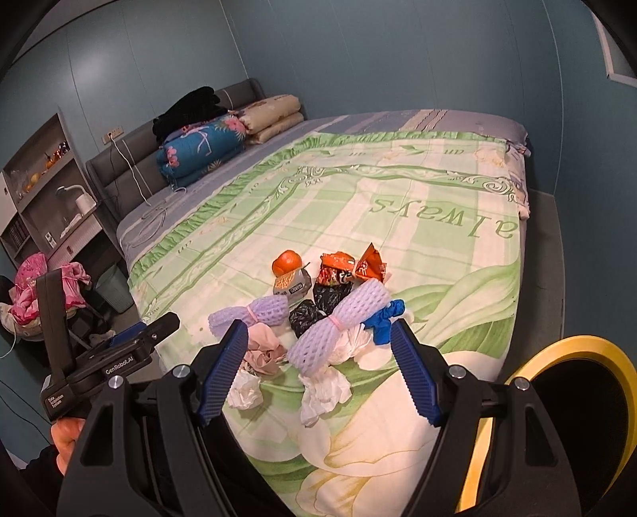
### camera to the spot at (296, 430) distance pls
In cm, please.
about 24.1 cm

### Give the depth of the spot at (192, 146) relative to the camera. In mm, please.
about 1279 mm

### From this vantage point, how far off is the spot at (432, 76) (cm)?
about 111.4 cm

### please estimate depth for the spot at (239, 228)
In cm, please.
about 69.6 cm

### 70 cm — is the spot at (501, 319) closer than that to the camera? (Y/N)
Y

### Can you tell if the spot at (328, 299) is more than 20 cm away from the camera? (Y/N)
Y

